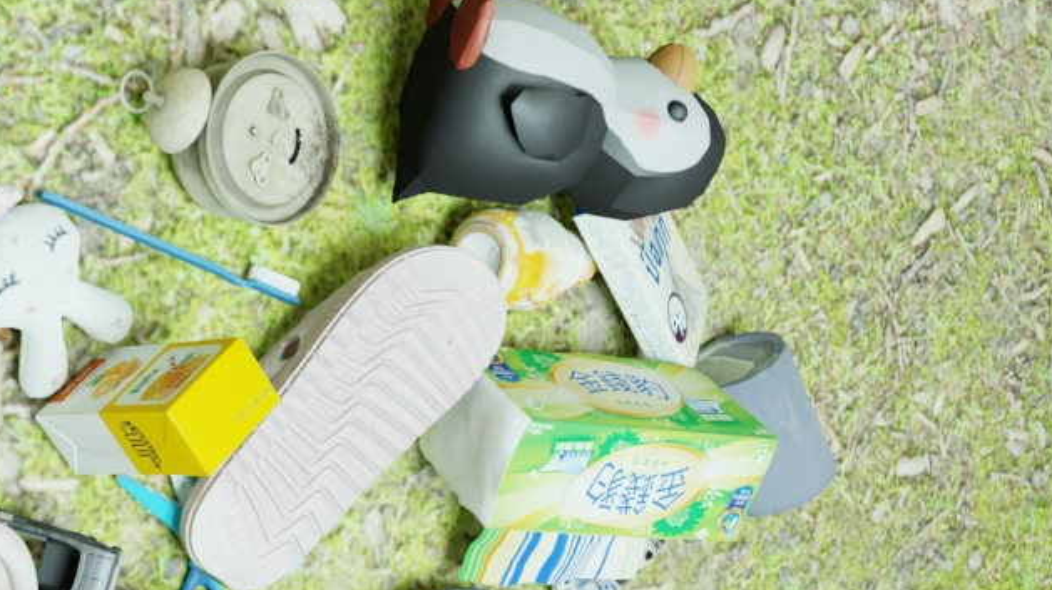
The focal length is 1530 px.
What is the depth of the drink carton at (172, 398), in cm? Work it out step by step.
Edge pixels: (36, 417), (278, 397)
Real size ≈ 12.4 cm
Apparent size = √((278 - 36)² + (417 - 397)²) = 243 px
Distance from the camera = focal length × real size / apparent size = 1530 × 12.4 / 243 = 78.1 cm
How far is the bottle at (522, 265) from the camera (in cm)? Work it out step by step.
Edge pixels: (485, 209), (561, 295)
Real size ≈ 7.1 cm
Apparent size = √((561 - 485)² + (295 - 209)²) = 115 px
Distance from the camera = focal length × real size / apparent size = 1530 × 7.1 / 115 = 94.5 cm
